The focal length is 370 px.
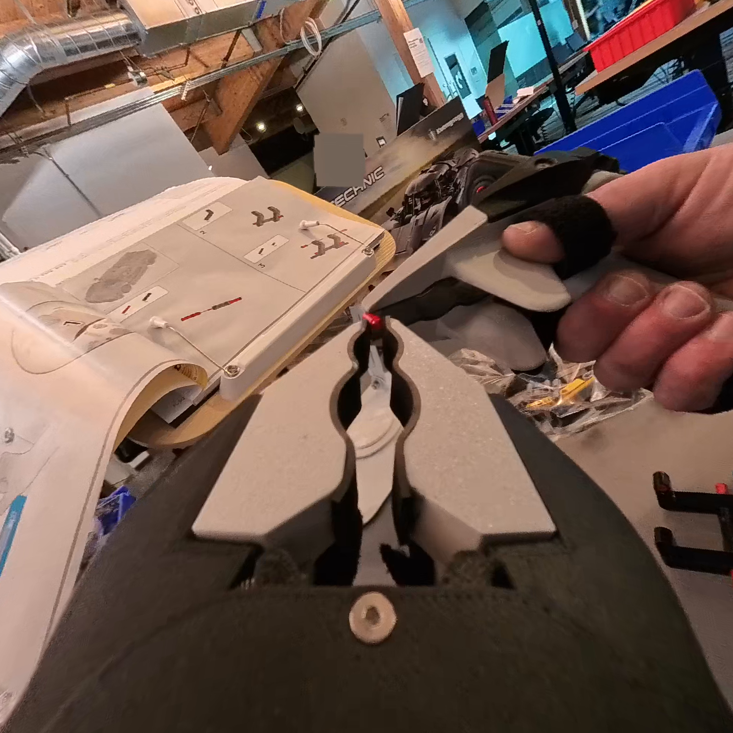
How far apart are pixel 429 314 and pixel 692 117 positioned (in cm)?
65.5

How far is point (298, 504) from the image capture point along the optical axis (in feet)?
0.22

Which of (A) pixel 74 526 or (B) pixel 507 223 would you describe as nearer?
(B) pixel 507 223

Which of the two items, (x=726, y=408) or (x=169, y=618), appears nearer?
(x=169, y=618)

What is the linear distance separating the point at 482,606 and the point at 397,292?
119 millimetres

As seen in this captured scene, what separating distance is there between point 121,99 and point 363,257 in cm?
511.8

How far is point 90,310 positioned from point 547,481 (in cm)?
34.3

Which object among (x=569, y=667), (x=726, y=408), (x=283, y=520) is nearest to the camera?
(x=569, y=667)

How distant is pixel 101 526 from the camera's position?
1.316ft

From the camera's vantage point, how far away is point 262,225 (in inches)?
16.39

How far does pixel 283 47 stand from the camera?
475.8 cm

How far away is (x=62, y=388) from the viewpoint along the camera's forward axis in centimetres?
24.3

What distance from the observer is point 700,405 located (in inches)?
5.65

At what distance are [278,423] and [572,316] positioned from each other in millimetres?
136

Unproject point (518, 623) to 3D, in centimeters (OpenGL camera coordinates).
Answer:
(2.0, -3.4, -4.9)

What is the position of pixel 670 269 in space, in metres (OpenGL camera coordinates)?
(0.131, 0.042, -0.155)

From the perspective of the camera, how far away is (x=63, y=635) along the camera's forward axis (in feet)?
0.17

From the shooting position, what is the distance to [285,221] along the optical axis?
0.42 metres

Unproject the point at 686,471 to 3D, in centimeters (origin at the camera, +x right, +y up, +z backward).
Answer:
(19.1, -6.2, -21.6)

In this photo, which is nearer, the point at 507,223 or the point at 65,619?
the point at 65,619

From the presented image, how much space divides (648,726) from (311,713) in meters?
0.04

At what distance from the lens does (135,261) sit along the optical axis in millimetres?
368

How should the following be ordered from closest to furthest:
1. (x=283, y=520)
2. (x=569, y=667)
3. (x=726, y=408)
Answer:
(x=569, y=667) < (x=283, y=520) < (x=726, y=408)
